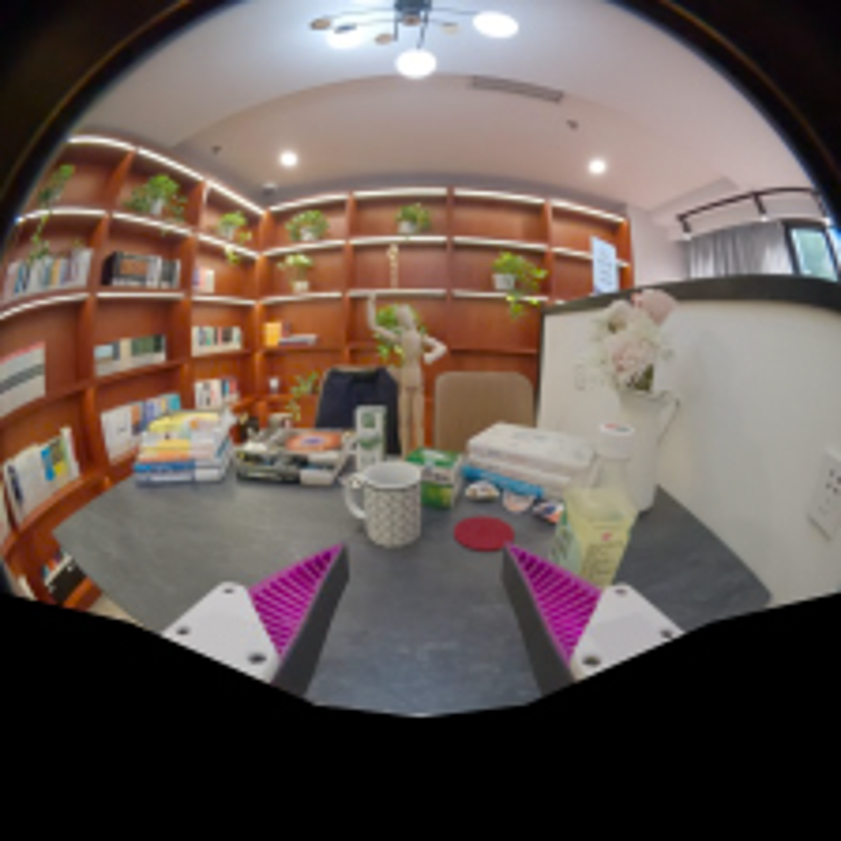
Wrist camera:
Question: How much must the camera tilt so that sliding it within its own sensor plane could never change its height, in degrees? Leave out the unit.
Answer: 75

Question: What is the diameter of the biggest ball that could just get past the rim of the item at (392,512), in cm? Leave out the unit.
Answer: 6.7

